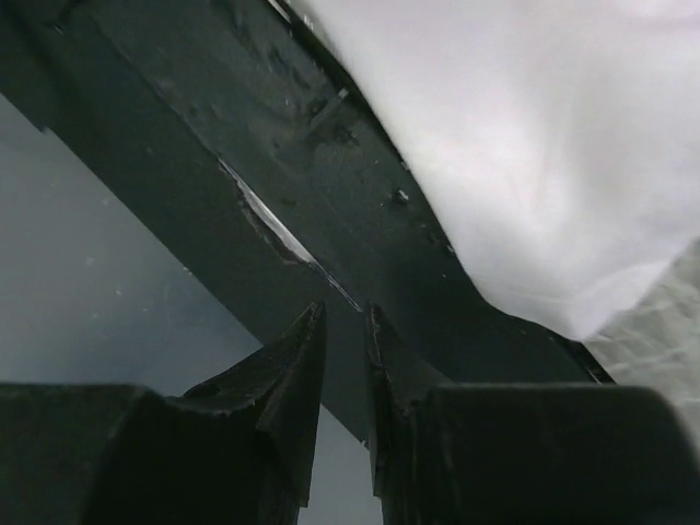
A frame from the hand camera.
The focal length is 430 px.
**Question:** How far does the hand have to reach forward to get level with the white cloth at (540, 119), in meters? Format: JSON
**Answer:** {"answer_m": 0.074}

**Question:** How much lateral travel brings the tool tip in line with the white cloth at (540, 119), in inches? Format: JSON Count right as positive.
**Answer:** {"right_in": 3.1}

